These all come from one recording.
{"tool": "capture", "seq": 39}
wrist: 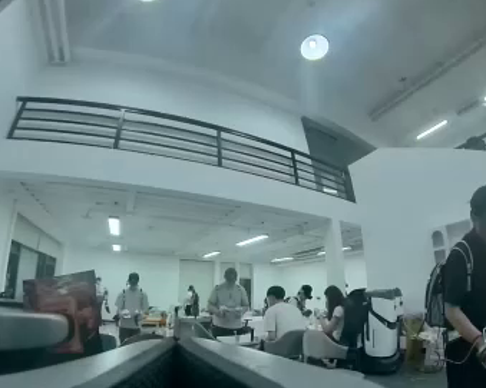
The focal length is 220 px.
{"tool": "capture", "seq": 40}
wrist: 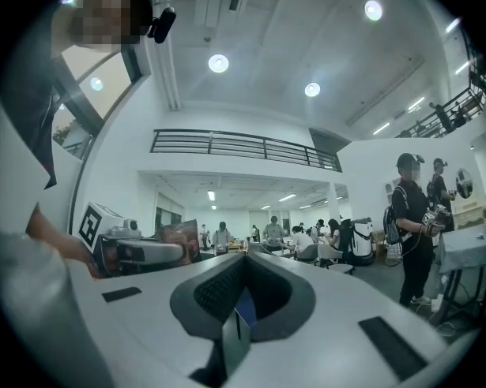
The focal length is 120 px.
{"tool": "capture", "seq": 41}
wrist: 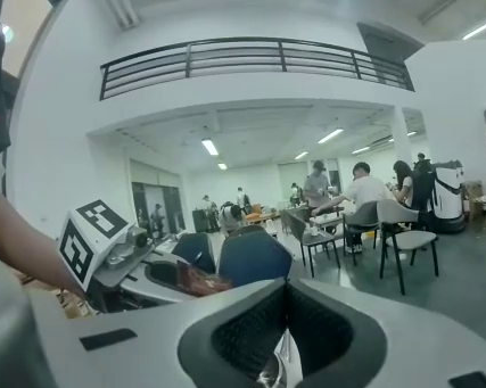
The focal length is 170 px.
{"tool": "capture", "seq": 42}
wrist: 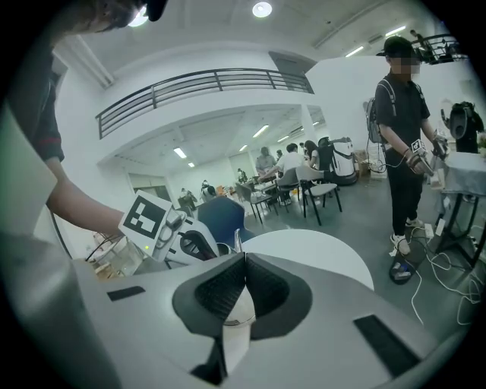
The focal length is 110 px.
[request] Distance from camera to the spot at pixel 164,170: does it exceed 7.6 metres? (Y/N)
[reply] N
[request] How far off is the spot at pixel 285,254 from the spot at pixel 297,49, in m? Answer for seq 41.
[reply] 3.40 metres
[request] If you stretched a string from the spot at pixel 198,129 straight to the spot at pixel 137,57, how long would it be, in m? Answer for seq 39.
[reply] Around 1.92 metres, point to point.
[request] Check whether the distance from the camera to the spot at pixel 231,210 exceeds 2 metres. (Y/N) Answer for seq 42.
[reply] N
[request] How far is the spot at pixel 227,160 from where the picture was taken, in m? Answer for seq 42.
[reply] Approximately 5.19 metres.
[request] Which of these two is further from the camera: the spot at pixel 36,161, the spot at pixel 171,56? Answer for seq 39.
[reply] the spot at pixel 171,56
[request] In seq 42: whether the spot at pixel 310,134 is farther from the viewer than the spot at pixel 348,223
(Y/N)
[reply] Y
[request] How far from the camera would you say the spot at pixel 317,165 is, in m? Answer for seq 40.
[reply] The camera is 3.90 metres from the spot at pixel 317,165.
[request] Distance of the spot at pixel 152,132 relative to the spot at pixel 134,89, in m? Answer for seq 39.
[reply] About 1.13 metres.
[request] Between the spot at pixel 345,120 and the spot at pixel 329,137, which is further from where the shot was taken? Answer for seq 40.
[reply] It would be the spot at pixel 329,137.
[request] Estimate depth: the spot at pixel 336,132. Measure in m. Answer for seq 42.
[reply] That's 2.85 metres.
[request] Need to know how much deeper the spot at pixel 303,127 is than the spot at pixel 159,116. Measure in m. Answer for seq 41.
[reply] Approximately 1.44 metres.
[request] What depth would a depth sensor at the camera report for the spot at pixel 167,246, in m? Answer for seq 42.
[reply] Approximately 0.18 metres.
